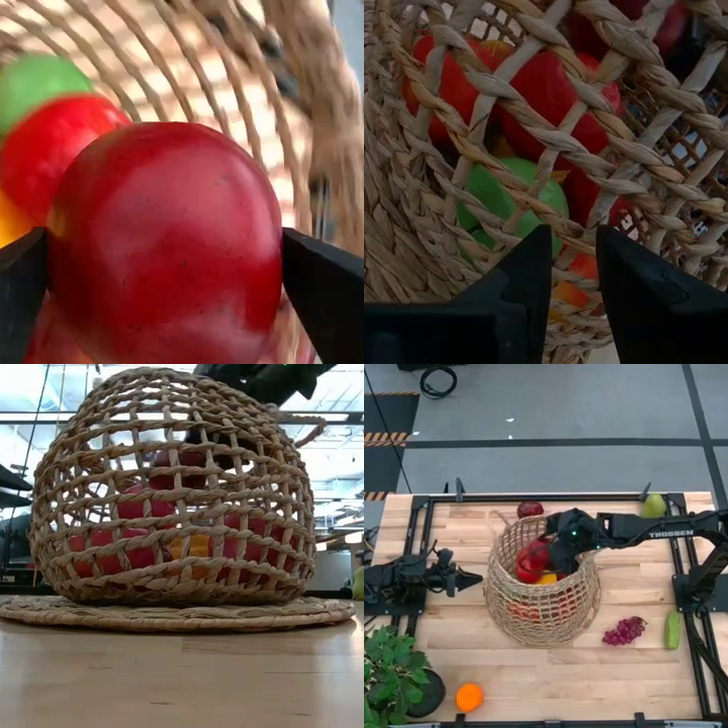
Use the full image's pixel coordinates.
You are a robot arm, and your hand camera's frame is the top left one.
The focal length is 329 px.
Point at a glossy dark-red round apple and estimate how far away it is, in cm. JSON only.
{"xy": [165, 243], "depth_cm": 8.1}
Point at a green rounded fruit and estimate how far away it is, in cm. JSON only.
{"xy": [29, 86], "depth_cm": 20.5}
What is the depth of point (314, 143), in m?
0.181
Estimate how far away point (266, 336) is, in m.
0.088
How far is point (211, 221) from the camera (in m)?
0.082
